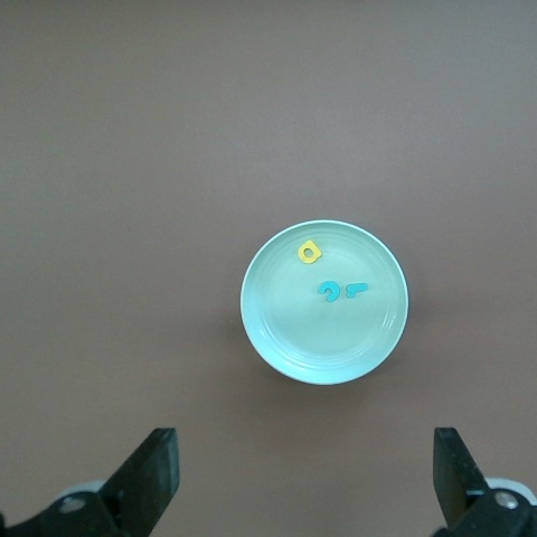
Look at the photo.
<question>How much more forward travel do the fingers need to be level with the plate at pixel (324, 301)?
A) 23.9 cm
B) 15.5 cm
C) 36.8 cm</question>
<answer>C</answer>
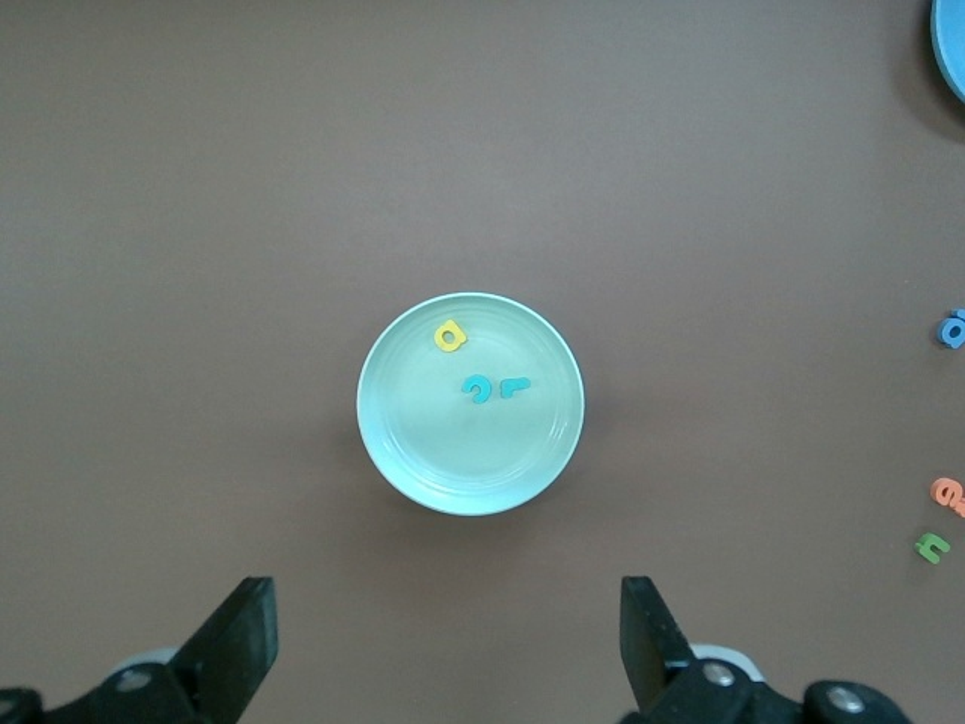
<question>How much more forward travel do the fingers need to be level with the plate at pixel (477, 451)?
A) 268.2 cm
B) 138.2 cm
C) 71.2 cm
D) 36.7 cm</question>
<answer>D</answer>
